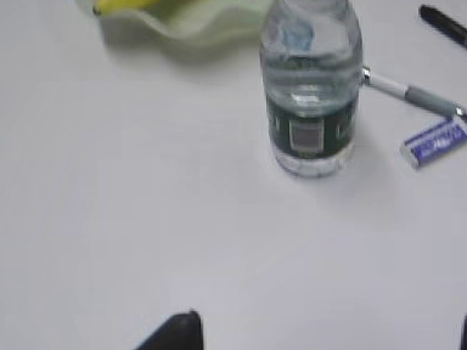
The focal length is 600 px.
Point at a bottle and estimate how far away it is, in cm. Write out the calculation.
Pixel: (311, 38)
Edges: (260, 52), (361, 52)
Span in the image = 361 - 260 = 101 px
Physical span: about 5.5 cm
Distance from the camera = focal length * physical span / span in the image = 600 * 5.5 / 101 = 32.7 cm
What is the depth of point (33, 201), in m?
0.406
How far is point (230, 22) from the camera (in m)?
0.443
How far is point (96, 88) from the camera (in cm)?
45.3
